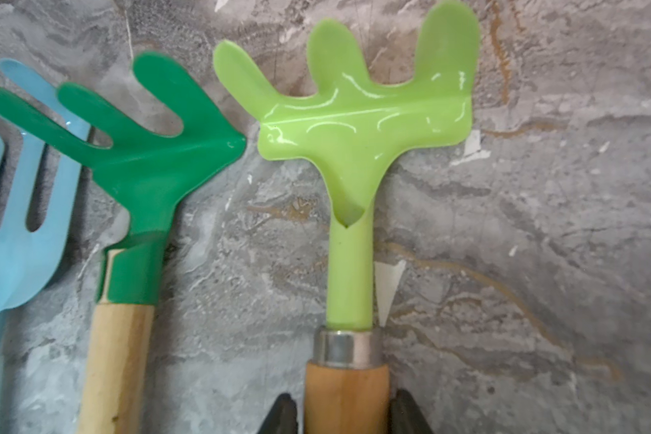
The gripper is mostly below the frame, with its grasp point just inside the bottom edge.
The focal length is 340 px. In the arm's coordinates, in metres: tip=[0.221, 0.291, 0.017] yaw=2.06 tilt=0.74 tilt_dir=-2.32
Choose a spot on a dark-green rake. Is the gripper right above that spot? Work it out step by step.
Dark-green rake: at (143, 156)
Going straight down, the gripper lands at: (348, 412)
Error right in the picture ≈ -0.084 m
Error up in the picture ≈ 0.079 m
Picture right, in the arm's axes = (cos(yaw), sin(yaw)) = (cos(2.06), sin(2.06)) = (-0.470, 0.883)
Picture up, in the arm's axes = (-sin(yaw), cos(yaw)) = (-0.883, -0.470)
Move = error right × picture right + error up × picture up = -0.084 × (-0.470, 0.883) + 0.079 × (-0.883, -0.470) = (-0.030, -0.111) m
Goal = tip + move = (0.221, 0.291) + (-0.030, -0.111) = (0.191, 0.180) m
Distance to move = √((-0.030)² + (-0.111)²) = 0.115 m
Lined up (within 0.02 m)? 0.115 ≥ 0.02, so no
